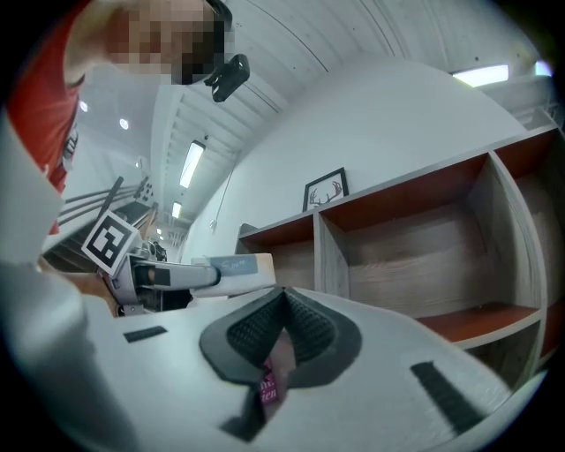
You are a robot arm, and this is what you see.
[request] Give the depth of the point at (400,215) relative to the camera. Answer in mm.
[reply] It's 224 millimeters away.
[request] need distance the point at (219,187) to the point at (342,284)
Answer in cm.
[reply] 217 centimeters or so.
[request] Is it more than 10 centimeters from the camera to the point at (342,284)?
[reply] yep
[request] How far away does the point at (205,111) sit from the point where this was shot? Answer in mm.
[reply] The point at (205,111) sits about 1292 millimeters away.
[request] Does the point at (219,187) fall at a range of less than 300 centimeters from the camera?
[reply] yep
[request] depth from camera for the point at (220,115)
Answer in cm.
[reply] Depth: 136 centimeters.
